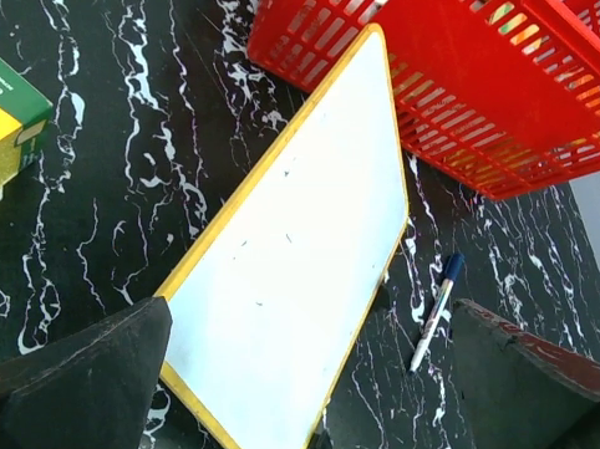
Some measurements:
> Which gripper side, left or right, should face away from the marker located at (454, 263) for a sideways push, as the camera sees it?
left
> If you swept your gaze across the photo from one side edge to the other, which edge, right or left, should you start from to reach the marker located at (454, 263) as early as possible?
right
